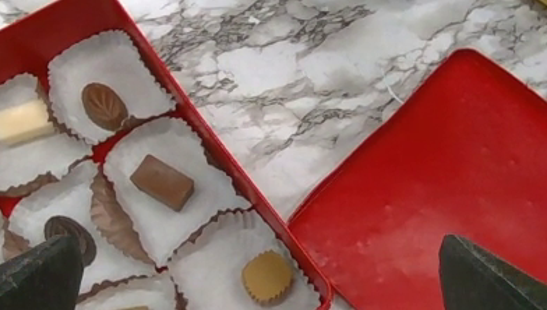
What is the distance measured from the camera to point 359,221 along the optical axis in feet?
1.27

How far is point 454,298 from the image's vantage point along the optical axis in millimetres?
135

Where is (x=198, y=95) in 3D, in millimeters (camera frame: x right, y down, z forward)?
(-52, -41, 425)

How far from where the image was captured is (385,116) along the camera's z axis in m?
0.42

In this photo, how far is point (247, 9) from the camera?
1.498 feet

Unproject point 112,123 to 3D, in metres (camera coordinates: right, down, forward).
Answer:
(-0.104, -0.020, 0.395)

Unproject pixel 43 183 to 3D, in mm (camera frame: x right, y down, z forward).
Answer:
(-142, 18, 377)

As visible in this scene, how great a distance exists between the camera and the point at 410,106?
0.42 meters

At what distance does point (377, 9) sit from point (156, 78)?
0.585 ft

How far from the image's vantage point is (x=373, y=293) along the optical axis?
1.206 feet

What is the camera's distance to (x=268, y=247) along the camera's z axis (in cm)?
36.6

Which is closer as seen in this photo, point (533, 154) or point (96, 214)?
point (96, 214)

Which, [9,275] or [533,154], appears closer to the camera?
[9,275]

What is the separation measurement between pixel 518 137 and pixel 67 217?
304mm

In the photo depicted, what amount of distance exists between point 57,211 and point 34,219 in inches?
0.58

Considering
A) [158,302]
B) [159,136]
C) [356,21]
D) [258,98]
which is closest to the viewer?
[158,302]

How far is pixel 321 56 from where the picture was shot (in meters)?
0.44

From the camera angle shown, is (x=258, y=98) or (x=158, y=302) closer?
(x=158, y=302)

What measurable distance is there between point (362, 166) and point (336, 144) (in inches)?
0.93

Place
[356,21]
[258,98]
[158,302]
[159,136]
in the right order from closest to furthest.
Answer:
[158,302] → [159,136] → [258,98] → [356,21]

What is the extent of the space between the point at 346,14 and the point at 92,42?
185 mm

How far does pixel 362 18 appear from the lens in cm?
45.6

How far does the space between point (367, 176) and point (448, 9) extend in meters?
0.16
